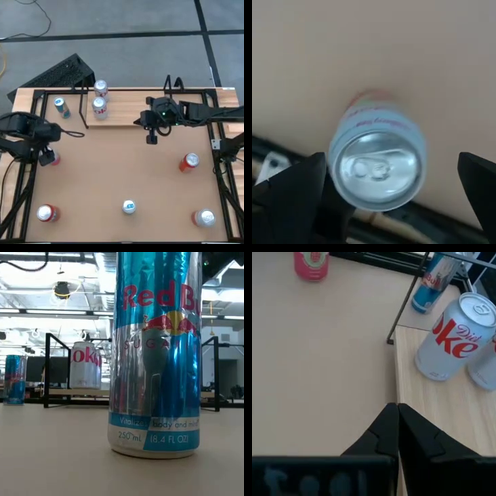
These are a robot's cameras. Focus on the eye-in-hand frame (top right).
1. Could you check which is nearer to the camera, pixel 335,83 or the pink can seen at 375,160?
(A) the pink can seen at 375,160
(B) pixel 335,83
(A) the pink can seen at 375,160
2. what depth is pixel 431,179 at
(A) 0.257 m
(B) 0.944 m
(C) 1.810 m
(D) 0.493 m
(A) 0.257 m
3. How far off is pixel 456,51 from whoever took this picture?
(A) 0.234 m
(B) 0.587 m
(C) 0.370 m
(A) 0.234 m
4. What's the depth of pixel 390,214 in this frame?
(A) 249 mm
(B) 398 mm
(A) 249 mm
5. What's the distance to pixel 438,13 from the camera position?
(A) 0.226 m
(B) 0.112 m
(A) 0.226 m
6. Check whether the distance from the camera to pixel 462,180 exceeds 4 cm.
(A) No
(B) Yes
(B) Yes
